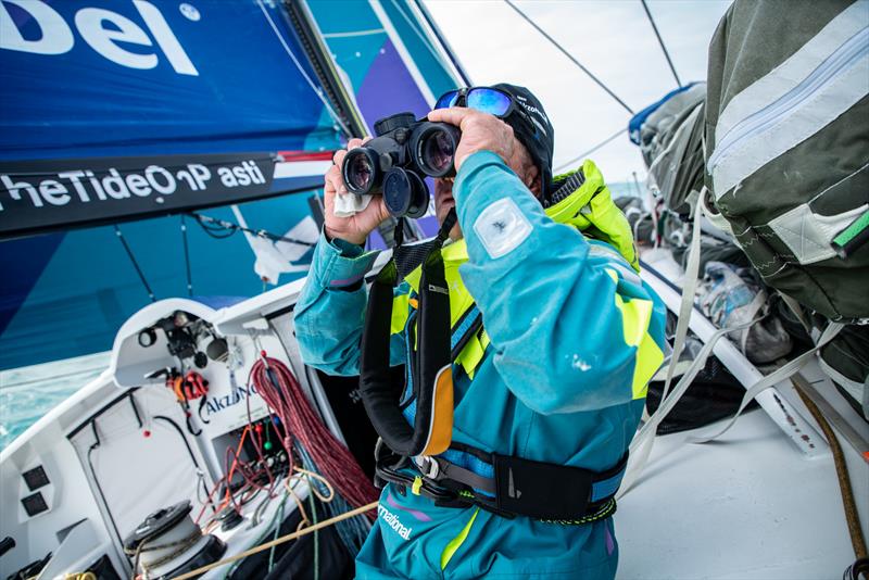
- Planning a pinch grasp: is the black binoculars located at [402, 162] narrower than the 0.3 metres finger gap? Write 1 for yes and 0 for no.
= 1
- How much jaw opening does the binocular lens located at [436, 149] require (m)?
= 0.064
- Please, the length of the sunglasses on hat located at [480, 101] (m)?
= 0.144
